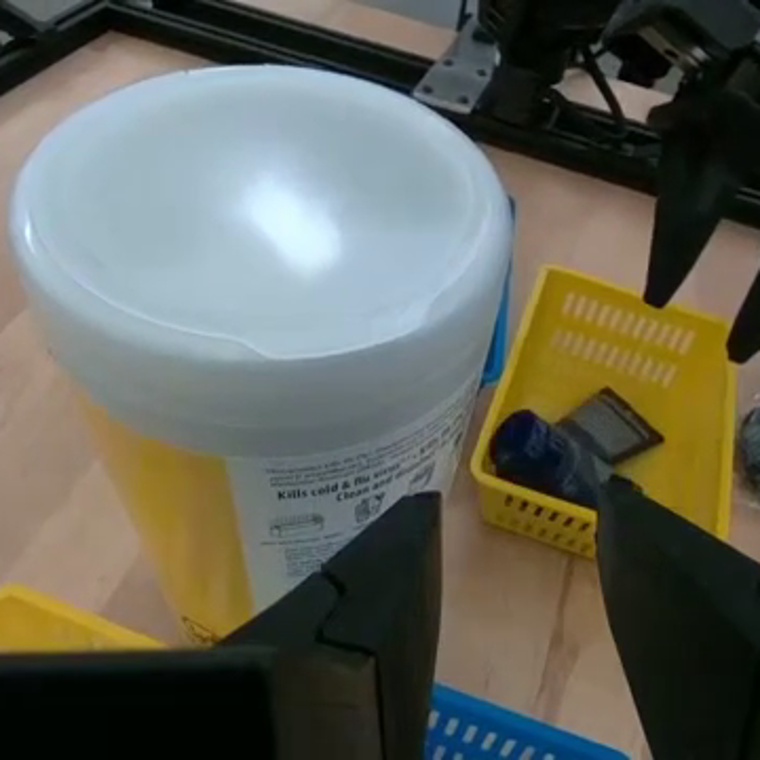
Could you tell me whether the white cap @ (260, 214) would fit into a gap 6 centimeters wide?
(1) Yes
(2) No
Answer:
2
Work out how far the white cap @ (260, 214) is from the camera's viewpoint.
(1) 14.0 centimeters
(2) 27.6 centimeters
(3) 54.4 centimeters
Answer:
1
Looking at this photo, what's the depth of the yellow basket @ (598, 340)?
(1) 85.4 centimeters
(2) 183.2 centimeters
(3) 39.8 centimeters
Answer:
3
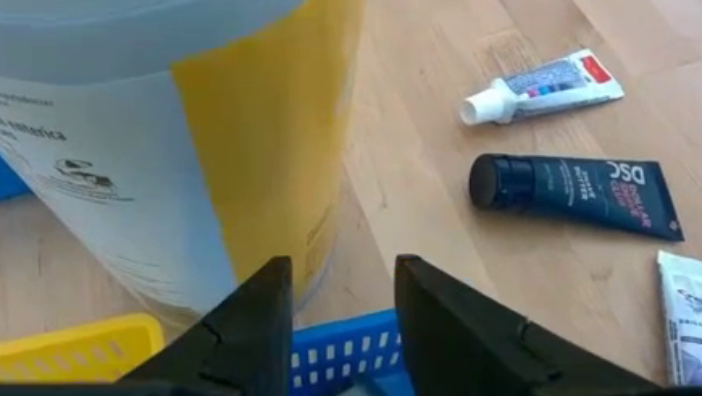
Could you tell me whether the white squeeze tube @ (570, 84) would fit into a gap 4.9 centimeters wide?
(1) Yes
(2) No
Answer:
1
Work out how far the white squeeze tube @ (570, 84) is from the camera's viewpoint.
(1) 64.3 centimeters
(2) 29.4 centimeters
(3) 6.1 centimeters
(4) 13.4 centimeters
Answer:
2
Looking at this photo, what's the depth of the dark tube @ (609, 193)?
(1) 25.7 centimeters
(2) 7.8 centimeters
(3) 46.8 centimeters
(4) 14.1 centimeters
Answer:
1
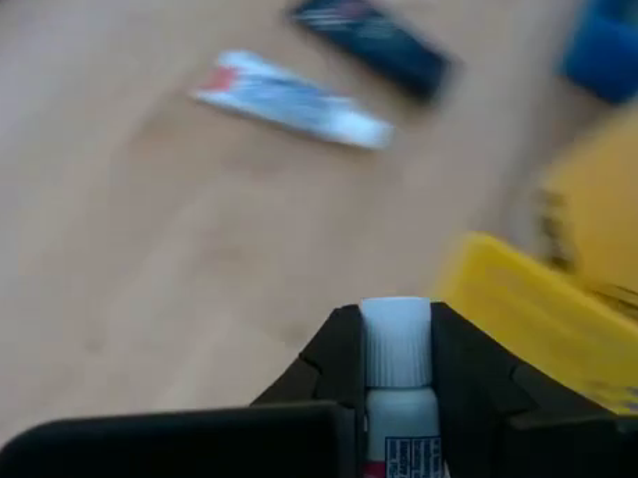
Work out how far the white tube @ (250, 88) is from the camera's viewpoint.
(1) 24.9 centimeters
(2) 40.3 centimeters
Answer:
1
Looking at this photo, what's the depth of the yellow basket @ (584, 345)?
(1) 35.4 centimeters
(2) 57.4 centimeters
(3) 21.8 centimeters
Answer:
3
